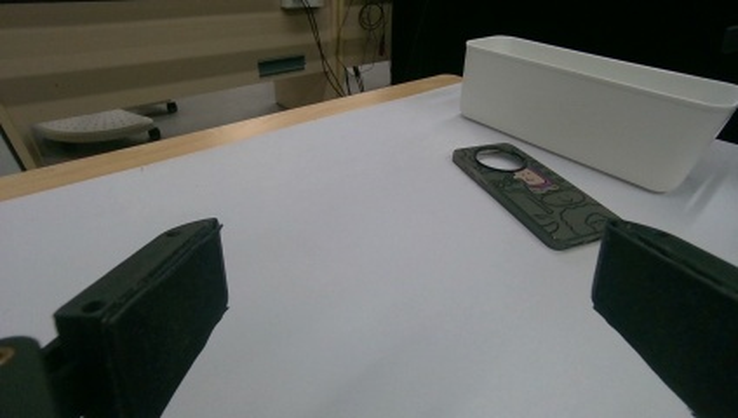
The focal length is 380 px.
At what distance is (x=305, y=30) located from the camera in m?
1.553

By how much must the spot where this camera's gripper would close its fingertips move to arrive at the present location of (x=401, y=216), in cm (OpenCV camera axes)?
(1.8, -0.1, 21.1)

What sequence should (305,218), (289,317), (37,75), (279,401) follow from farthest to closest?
(37,75) > (305,218) > (289,317) > (279,401)

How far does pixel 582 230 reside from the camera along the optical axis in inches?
11.90

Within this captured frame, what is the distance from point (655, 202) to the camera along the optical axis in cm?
36.1

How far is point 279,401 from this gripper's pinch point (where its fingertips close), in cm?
13.0

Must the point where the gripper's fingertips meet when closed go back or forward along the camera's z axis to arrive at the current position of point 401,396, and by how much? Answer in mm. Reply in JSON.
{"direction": "forward", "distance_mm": 81}

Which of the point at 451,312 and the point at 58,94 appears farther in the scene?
the point at 58,94

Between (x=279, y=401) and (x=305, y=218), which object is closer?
(x=279, y=401)

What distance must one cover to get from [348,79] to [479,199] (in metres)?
1.642

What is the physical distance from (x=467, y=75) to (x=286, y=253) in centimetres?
33.7

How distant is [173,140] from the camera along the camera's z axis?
45.8 cm

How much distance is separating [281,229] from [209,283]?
0.229m

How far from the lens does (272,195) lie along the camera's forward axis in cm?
34.3

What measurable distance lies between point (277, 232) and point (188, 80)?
1.291 metres

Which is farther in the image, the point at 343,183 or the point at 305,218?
the point at 343,183

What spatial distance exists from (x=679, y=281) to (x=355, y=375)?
16.9 centimetres

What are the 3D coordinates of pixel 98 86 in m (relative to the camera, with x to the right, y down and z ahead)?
(-0.856, -0.389, 1.183)

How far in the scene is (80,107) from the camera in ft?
3.864

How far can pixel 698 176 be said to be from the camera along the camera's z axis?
40.9cm

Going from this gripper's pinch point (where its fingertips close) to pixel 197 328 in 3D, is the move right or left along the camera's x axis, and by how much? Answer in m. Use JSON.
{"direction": "left", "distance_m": 0.044}

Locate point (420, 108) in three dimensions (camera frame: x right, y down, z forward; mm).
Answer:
(72, -143, 538)

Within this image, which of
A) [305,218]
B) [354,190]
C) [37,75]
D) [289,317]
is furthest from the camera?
[37,75]

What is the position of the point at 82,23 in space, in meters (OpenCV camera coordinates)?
(-0.837, -0.543, 1.094)

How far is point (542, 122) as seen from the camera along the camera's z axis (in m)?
0.430

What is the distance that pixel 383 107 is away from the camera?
541 mm

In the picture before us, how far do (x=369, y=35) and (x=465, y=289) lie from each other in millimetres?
1715
